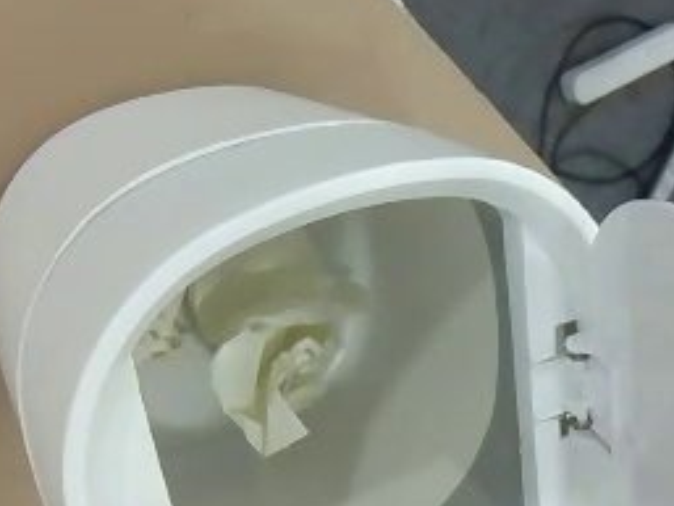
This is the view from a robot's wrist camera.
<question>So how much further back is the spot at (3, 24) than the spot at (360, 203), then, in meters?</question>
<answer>Around 0.083 metres</answer>
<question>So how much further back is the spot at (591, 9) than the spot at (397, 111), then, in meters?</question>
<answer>Around 1.125 metres</answer>
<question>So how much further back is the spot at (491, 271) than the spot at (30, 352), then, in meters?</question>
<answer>Around 0.040 metres</answer>
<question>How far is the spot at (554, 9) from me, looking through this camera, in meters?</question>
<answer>Around 1.419 metres</answer>
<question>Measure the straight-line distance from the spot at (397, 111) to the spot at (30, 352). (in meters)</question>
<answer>Around 0.175 metres</answer>
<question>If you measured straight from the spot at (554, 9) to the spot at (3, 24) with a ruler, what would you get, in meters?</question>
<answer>Around 1.273 metres</answer>
